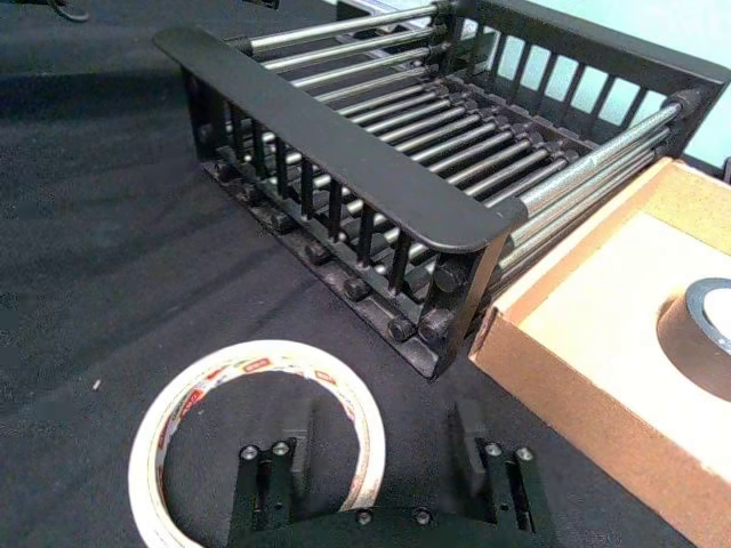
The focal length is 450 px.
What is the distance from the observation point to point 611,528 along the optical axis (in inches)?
6.55

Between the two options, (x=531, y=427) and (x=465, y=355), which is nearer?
(x=531, y=427)

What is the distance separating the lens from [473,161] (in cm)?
33.1

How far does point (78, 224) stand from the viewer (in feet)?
0.839

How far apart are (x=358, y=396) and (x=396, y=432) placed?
0.89 inches

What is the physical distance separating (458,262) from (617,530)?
4.62 inches

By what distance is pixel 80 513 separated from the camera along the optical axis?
15.4 centimetres

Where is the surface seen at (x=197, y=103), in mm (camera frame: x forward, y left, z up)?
(273, 105, 109)

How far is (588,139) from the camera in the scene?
0.338 metres

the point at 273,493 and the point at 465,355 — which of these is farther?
the point at 465,355

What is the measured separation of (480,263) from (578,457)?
0.331 feet

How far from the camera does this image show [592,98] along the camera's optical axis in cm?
41.2

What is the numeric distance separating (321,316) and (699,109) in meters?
0.261

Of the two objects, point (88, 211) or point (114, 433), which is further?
point (88, 211)

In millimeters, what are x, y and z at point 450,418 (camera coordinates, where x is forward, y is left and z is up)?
(192, -35, -59)

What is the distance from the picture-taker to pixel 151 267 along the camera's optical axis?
0.237 meters

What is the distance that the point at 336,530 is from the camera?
0.119 meters

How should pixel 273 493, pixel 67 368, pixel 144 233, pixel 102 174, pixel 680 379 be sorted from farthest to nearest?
pixel 102 174 > pixel 144 233 > pixel 680 379 > pixel 67 368 > pixel 273 493

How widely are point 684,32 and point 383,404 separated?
0.377m

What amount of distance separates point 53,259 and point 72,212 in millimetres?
40

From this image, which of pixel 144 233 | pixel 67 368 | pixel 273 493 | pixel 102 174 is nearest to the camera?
pixel 273 493

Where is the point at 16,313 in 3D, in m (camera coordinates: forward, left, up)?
(0.210, 0.166, -0.015)

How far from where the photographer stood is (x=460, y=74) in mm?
406
